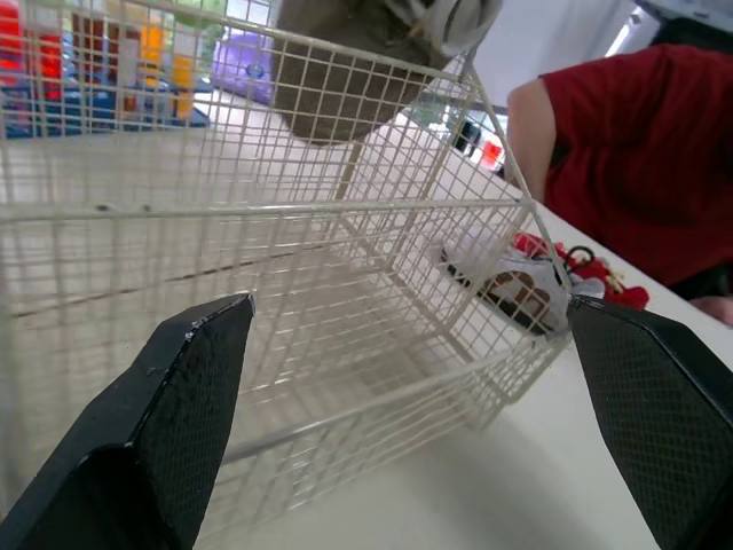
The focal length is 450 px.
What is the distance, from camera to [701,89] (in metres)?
0.738

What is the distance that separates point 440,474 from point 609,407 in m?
0.187

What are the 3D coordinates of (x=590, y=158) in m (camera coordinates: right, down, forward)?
(0.411, -0.214, 0.843)

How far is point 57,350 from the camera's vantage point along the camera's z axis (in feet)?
0.719

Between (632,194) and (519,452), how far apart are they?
0.704 meters

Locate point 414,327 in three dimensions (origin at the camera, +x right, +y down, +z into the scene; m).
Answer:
(0.034, 0.042, 0.353)

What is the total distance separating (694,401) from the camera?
63 millimetres

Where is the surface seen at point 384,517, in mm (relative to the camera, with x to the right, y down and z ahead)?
(6, 119, 219)

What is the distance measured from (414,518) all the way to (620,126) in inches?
30.97

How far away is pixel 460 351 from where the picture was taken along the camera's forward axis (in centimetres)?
34.6

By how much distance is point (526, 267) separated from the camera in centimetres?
40.4

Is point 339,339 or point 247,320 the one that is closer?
point 247,320

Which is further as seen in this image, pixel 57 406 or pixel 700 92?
pixel 700 92

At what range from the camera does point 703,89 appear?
0.736 meters

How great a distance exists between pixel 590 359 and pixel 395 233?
12.77 inches

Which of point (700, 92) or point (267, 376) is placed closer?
point (267, 376)

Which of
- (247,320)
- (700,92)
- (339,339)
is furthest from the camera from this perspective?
(700,92)

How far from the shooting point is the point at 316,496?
214 mm

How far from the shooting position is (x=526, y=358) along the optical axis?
25.4 centimetres

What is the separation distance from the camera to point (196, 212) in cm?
14.6

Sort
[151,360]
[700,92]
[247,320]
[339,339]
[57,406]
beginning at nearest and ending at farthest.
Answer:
[151,360] < [247,320] < [57,406] < [339,339] < [700,92]

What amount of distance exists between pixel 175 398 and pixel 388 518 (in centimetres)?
18.9

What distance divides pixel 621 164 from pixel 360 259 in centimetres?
64.6
